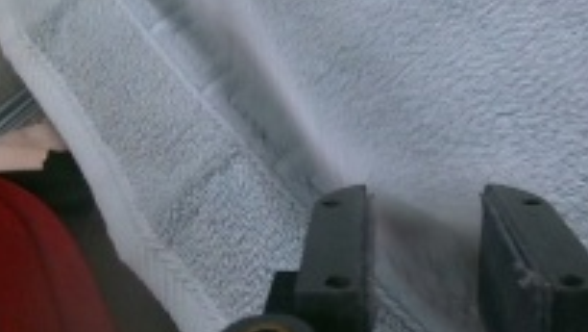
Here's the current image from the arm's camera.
The towel at (569, 12) appears at a camera distance of 7.5 inches.
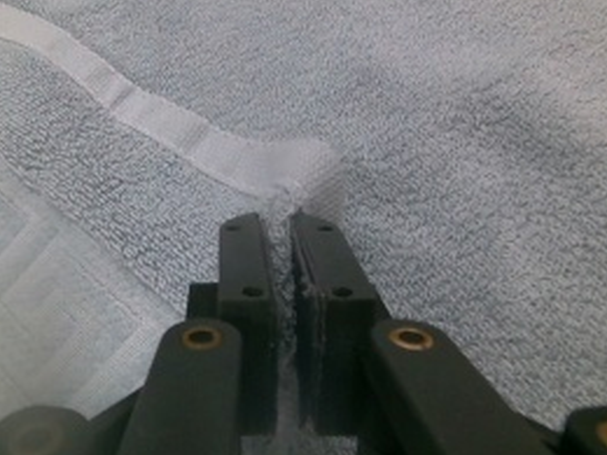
The towel at (496, 96) appears at a camera distance of 6.4 inches.
